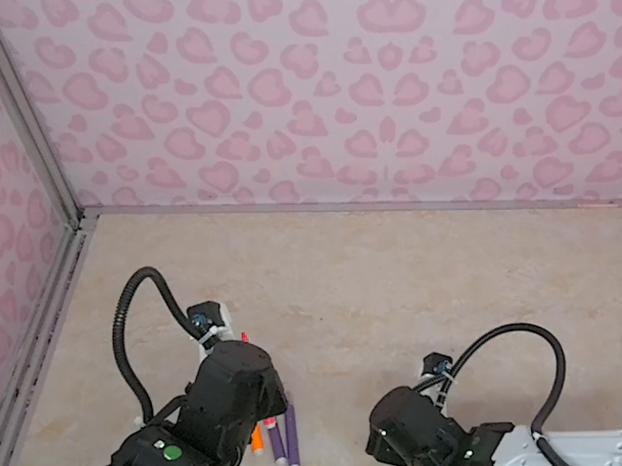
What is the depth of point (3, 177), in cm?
105.7
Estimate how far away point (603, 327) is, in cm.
106.4
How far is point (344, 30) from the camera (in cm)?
100.2
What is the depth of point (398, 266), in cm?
114.8
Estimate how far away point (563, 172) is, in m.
1.219
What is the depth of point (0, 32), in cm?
97.9
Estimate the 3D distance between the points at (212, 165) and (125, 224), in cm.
20.0
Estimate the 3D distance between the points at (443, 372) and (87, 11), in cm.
73.0
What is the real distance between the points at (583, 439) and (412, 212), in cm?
70.4
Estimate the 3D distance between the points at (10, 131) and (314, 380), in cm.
64.2
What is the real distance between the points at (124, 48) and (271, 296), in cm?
45.3
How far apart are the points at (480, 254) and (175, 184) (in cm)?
57.4
